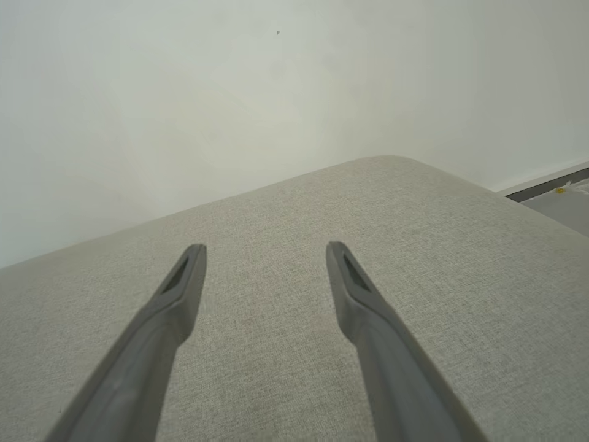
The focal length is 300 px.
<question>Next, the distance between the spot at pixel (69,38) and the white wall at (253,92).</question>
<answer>Roughly 308 mm.</answer>
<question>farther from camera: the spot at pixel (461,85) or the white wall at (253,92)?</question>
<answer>The spot at pixel (461,85).</answer>
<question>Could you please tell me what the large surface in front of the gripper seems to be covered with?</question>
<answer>Woven grey-beige fabric</answer>
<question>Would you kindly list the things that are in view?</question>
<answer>I can see two gripper fingers, a large grey-beige surface, a white wall with a small dark spot, and a bit of floor with a small yellowish item at the right edge.</answer>
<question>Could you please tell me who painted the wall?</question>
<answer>I'm sorry, but I can't tell from the photo who painted the wall.</answer>
